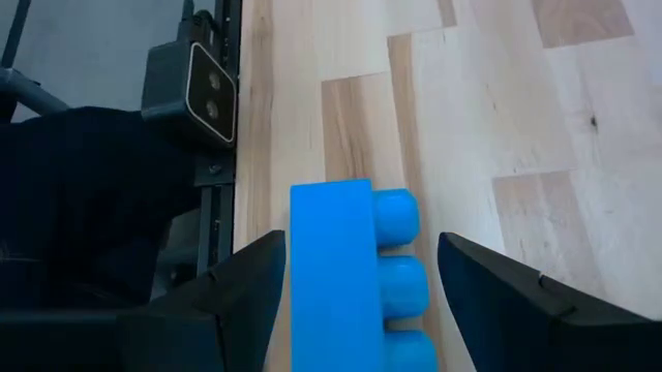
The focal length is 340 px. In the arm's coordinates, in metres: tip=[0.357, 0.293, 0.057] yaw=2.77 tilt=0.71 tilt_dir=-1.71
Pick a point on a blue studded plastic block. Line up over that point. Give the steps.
Blue studded plastic block: pixel (357, 288)
Where the gripper would land: (372, 258)
Offset right in the image: about -0.007 m
Offset up in the image: about -0.012 m
Image right, in the arm's axes = (cos(yaw), sin(yaw)) = (cos(2.77), sin(2.77)) = (-0.932, 0.363)
Image up, in the arm's axes = (-sin(yaw), cos(yaw)) = (-0.363, -0.932)
Move = offset right * image right + offset up * image up = -0.007 * (-0.932, 0.363) + (-0.012) * (-0.363, -0.932) = (0.011, 0.009) m
Target = tip + move = (0.357, 0.293) + (0.011, 0.009) = (0.368, 0.302) m
Distance to move = sqrt(0.011^2 + 0.009^2) = 0.014 m
Lined up before the move (within 0.02 m)? 0.014 < 0.02, so yes
